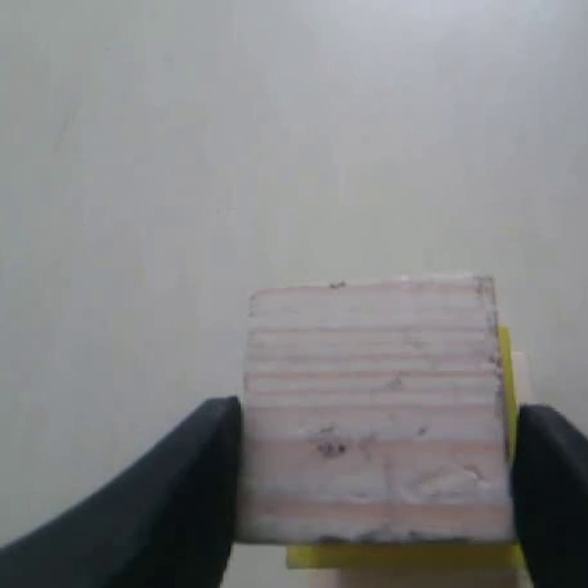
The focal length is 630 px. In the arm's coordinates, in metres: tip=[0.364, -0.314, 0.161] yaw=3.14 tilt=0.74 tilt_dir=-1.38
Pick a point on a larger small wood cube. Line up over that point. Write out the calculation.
Larger small wood cube: at (375, 412)
Where the gripper would land: (387, 448)
Gap right in the picture ≈ -0.001 m
Gap up in the picture ≈ 0.005 m
Picture right, in the arm's axes = (cos(yaw), sin(yaw)) = (cos(3.14), sin(3.14)) = (-1.000, 0.002)
Picture up, in the arm's axes = (-sin(yaw), cos(yaw)) = (-0.002, -1.000)
Move = gap right × picture right + gap up × picture up = -0.001 × (-1.000, 0.002) + 0.005 × (-0.002, -1.000) = (0.001, -0.005) m
New position = tip + move = (0.364, -0.314) + (0.001, -0.005) = (0.365, -0.319) m
Length of the move = √(0.001² + (-0.005)²) = 0.005 m
Already lined up (within 0.02 m)? 0.005 < 0.02, so yes
